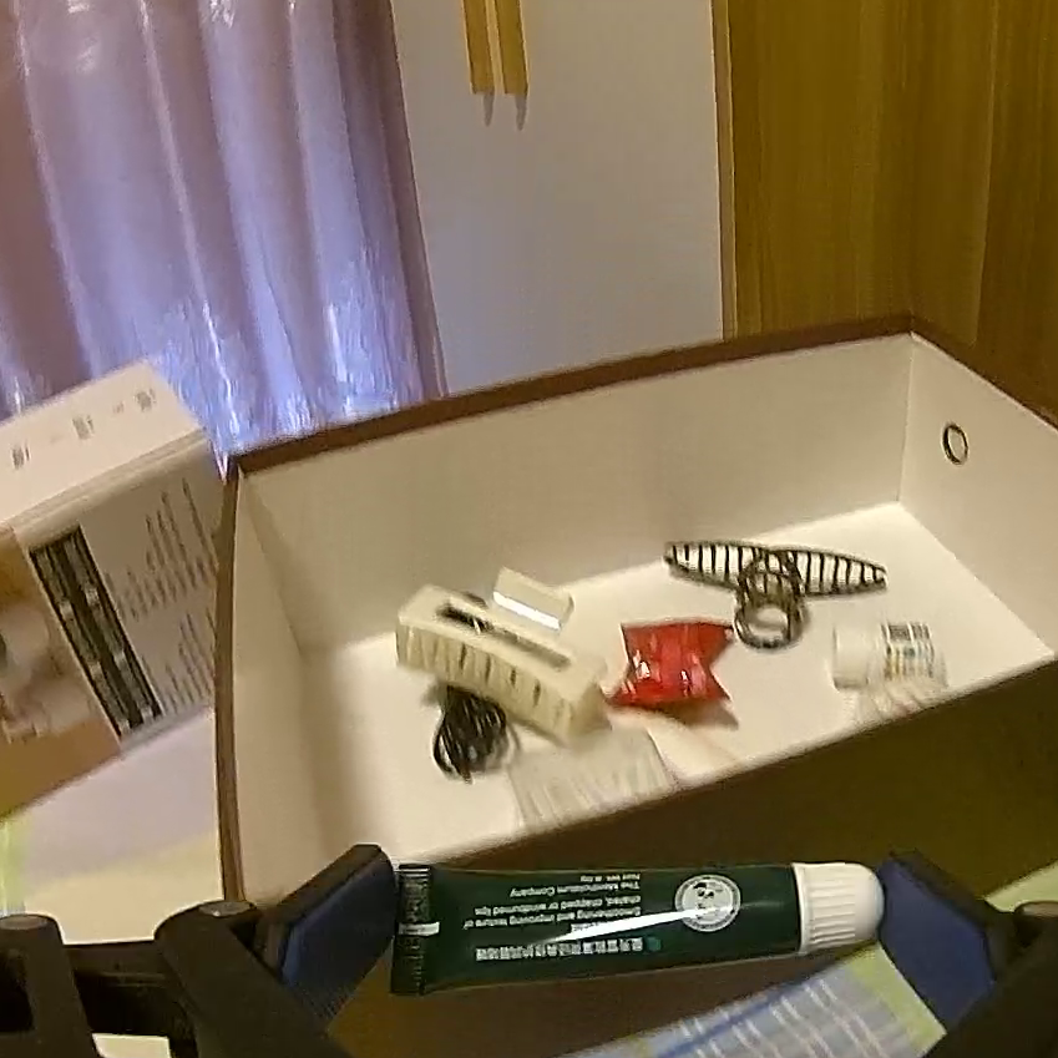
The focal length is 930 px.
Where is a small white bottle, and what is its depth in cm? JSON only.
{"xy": [874, 656], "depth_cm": 38.7}
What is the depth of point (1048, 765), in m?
0.268
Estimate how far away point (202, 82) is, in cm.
102.4
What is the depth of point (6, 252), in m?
1.007
